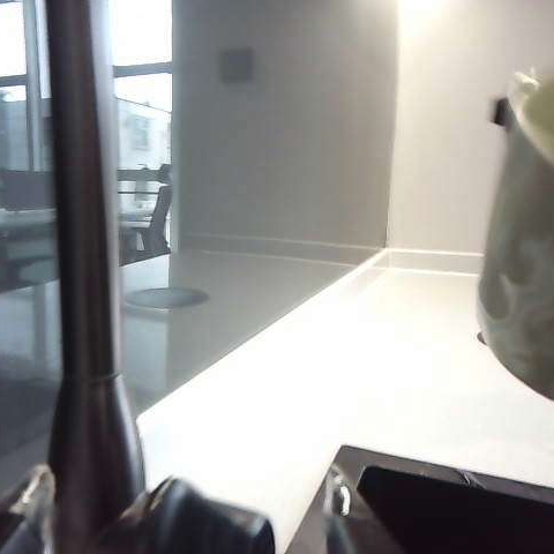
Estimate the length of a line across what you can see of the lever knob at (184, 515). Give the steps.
Actual size ≈ 5.5 cm
Endpoints: (120, 515), (262, 515)
Size in the image = 262 - 120 = 142 px
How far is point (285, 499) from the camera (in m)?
0.373
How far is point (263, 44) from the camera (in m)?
0.576
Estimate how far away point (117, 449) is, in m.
0.204
